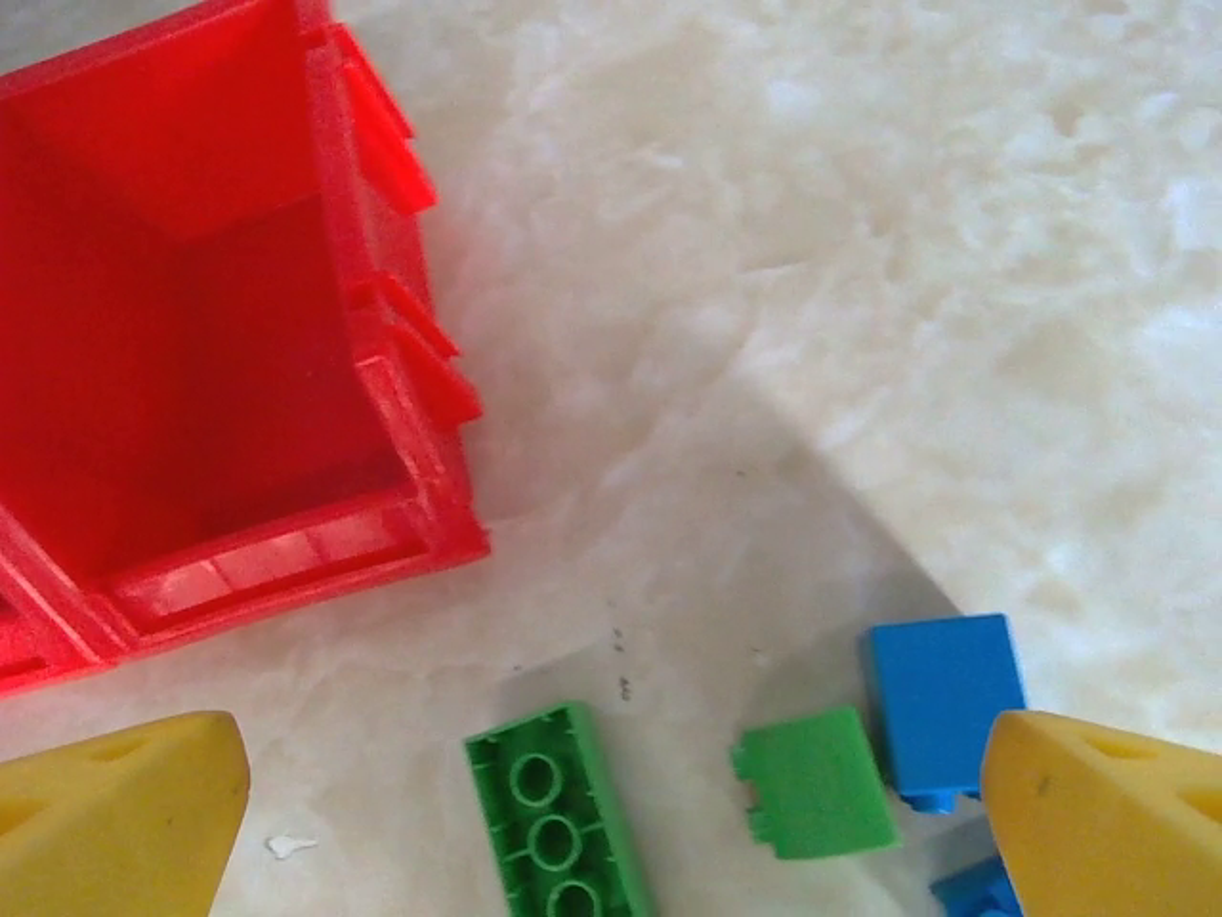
In camera coordinates, the long green brick at (556, 822) has a depth of 20cm.
The blue brick at (940, 703) lies at roughly 17cm from the camera.
For the small green brick at (818, 780), the width is 3cm.
The distance between the lens and the small green brick at (818, 780) is 18cm.
